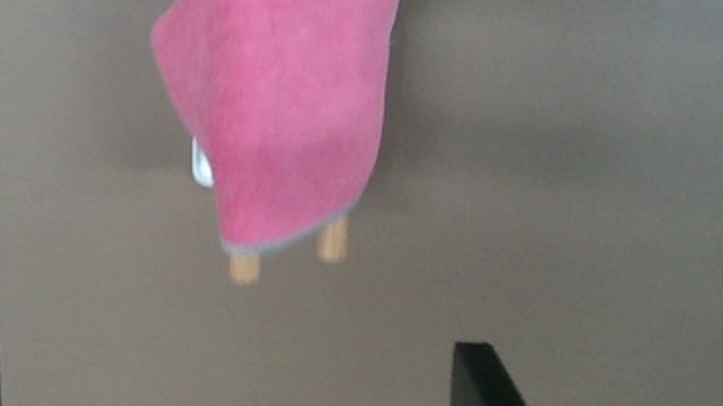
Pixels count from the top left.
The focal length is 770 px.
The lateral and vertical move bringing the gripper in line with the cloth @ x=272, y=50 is 0.9 cm to the right and 6.5 cm up.
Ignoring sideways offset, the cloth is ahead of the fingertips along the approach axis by 16.3 cm.
